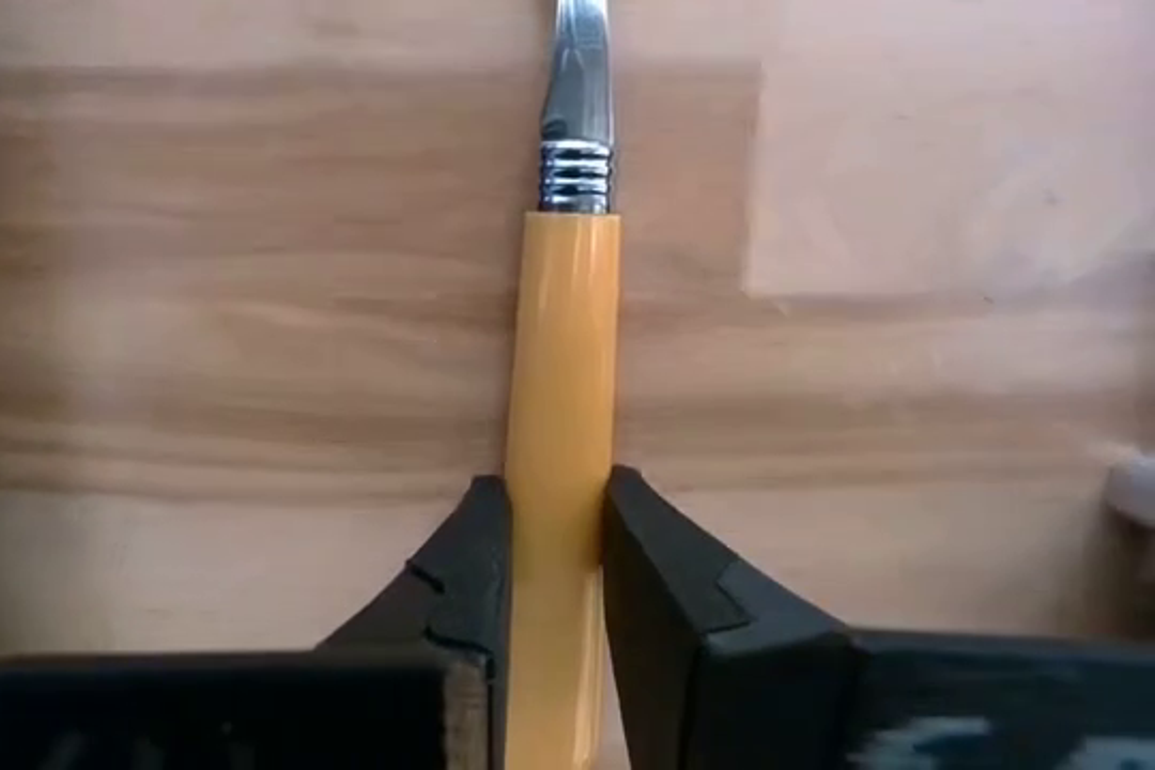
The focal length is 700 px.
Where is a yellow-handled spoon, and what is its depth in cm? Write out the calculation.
Location: (559, 456)
Endpoints: (511, 382), (614, 387)
Apparent size = √((614 − 511)² + (387 − 382)²) = 103 px
Actual size ≈ 1.5 cm
Depth = focal length × actual size ÷ apparent size = 700 × 1.5 ÷ 103 = 10.2 cm
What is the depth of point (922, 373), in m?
0.12
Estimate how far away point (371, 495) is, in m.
0.11
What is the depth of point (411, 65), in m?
0.10
